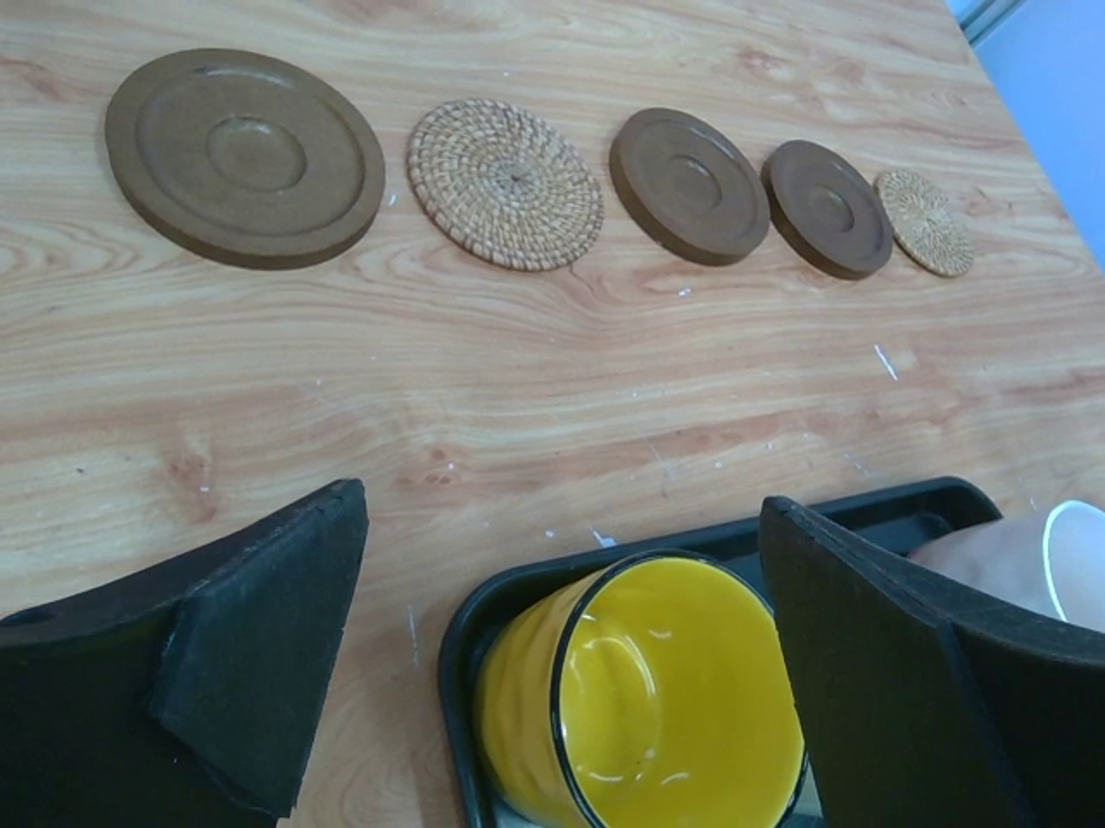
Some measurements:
Judging by the image, how wide do you think the tan woven coaster @ (496, 176) is?
(A) 10.6 centimeters
(B) 5.3 centimeters
Answer:
(A) 10.6 centimeters
Seen from the camera, which is farther off, the tan woven coaster @ (496, 176) or the yellow cup @ (634, 702)?
(A) the tan woven coaster
(B) the yellow cup
Answer:
(A) the tan woven coaster
